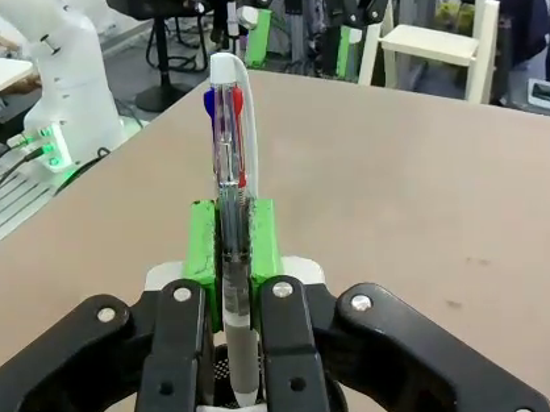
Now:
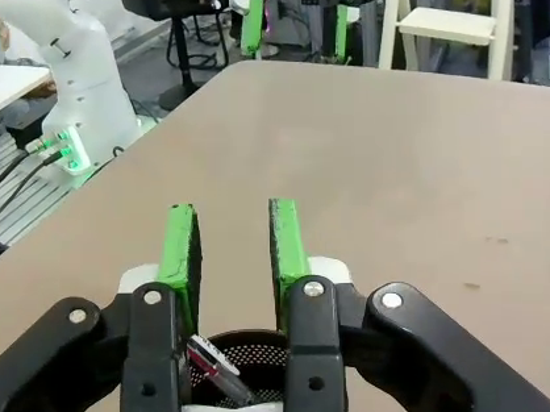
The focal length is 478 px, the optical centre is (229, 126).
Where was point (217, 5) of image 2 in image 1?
[201, 9]
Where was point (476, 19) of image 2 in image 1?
[459, 39]
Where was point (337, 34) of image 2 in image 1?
[339, 54]
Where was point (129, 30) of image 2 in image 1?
[110, 28]
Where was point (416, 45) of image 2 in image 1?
[396, 61]
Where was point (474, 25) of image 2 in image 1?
[456, 45]
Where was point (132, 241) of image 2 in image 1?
[120, 244]
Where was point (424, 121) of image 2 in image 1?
[409, 140]
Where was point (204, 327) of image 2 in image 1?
hidden
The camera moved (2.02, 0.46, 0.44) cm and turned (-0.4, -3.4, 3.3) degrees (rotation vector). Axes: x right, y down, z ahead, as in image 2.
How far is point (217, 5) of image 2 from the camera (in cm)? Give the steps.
In image 1: (201, 9)
Lens distortion: small
Corrected for the turn = (201, 9) rotated by (0.4, 3.4, -3.3) degrees = (223, 7)
Shift in x = 223 − 217 = 6 px, too small to triangulate
Estimated depth ≈ 231.7 cm
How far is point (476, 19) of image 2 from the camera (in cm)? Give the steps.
In image 1: (459, 39)
Lens distortion: too large to triangulate
Estimated depth ≈ 135.9 cm
